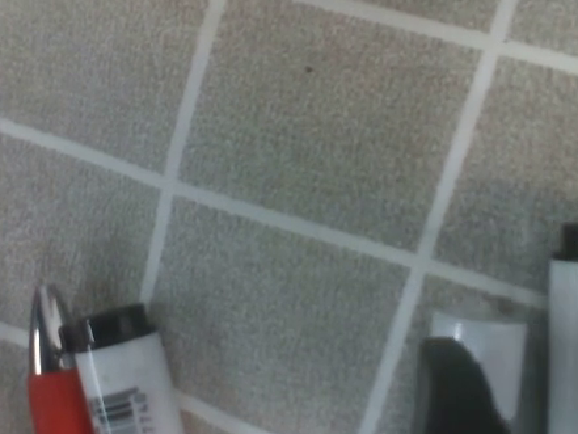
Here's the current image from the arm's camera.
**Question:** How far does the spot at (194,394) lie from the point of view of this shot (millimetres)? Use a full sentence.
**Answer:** The depth of the spot at (194,394) is 155 millimetres.

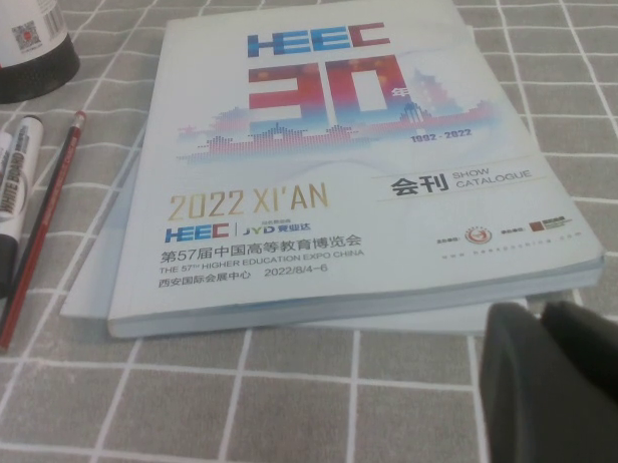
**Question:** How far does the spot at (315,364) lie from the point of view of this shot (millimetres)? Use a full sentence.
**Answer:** The depth of the spot at (315,364) is 256 millimetres.

